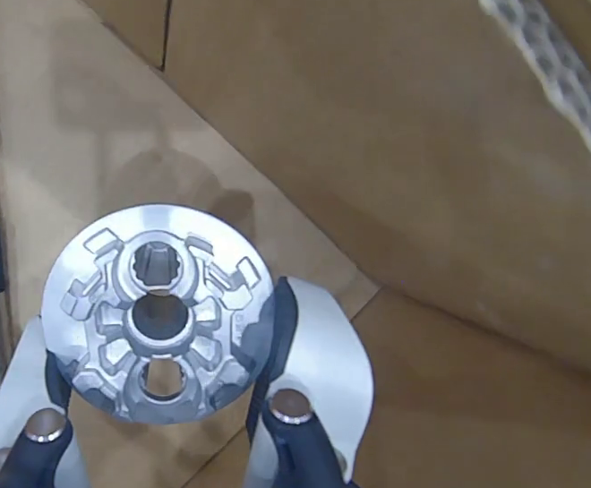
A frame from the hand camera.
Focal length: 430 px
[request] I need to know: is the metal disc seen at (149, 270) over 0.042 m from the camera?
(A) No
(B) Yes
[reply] B
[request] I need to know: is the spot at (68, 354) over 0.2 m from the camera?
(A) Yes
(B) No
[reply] B
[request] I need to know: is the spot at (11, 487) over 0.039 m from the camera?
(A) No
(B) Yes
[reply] B
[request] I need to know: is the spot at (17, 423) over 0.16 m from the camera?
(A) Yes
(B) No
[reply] B
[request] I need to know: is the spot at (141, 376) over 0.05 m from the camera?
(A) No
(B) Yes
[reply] B
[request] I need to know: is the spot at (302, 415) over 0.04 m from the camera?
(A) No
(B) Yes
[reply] B
